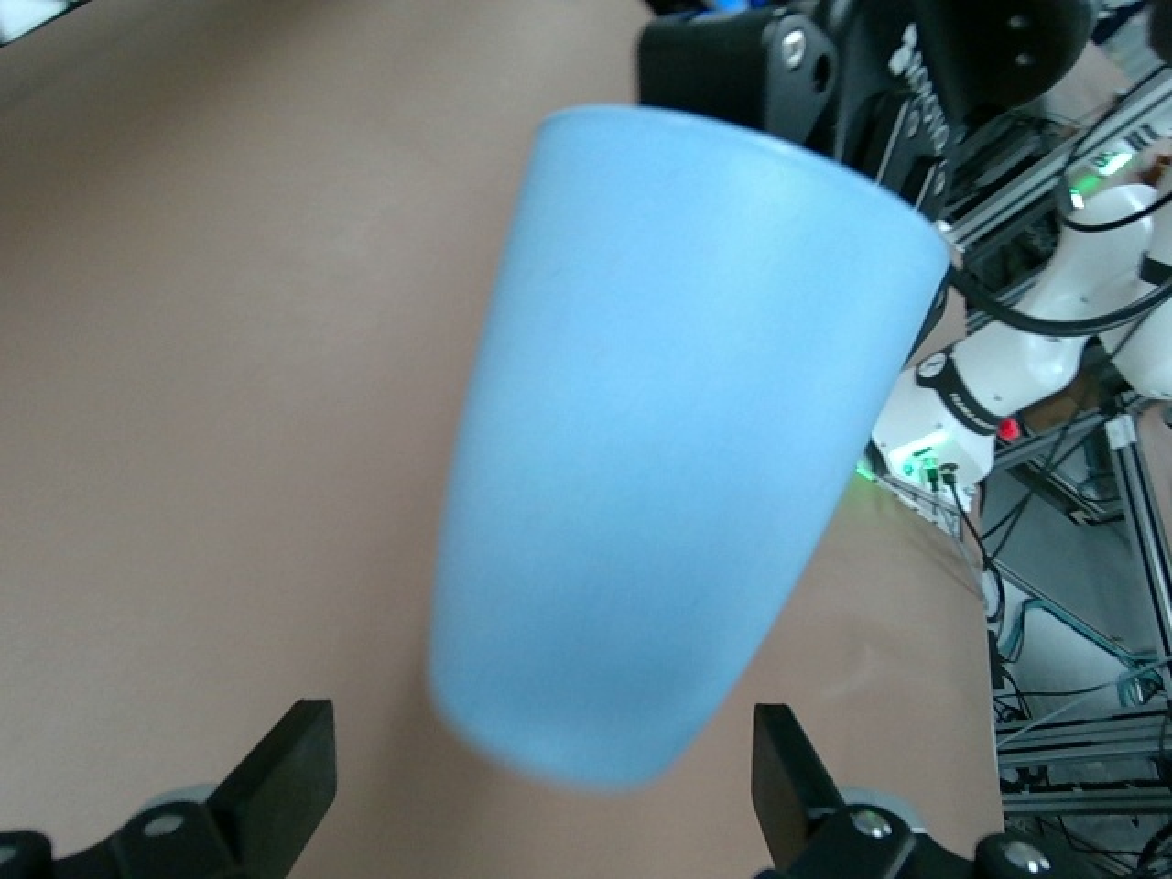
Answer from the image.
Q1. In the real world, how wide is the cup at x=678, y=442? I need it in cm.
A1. Roughly 9.3 cm

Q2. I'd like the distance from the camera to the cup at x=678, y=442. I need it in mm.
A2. Roughly 149 mm

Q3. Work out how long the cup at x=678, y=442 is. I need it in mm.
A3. Roughly 154 mm

